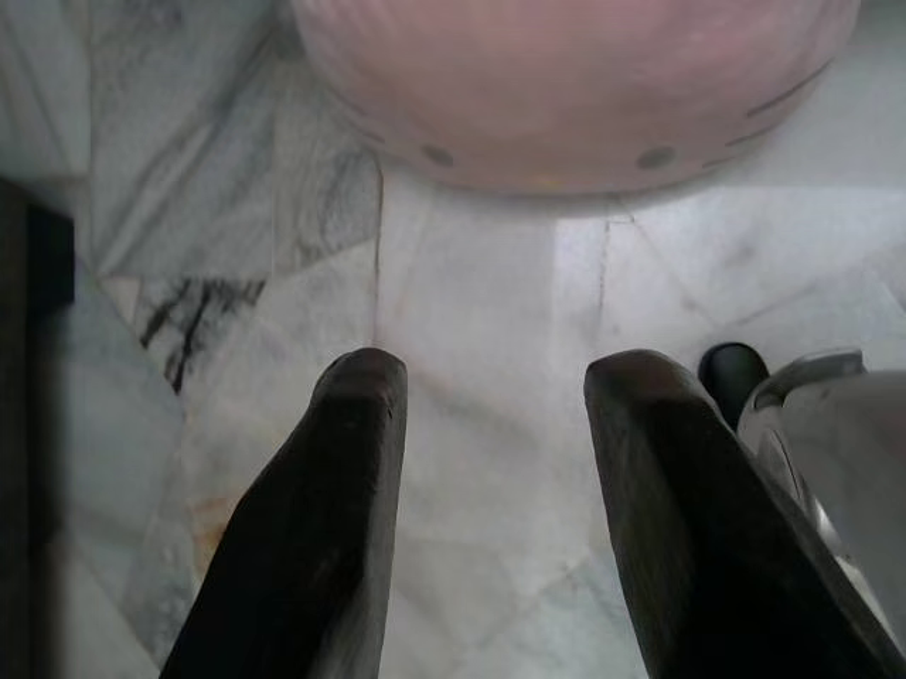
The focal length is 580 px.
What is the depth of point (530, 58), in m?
0.373
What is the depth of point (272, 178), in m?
0.695
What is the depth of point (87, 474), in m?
0.815
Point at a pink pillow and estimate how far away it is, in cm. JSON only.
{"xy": [566, 85], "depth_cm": 38.8}
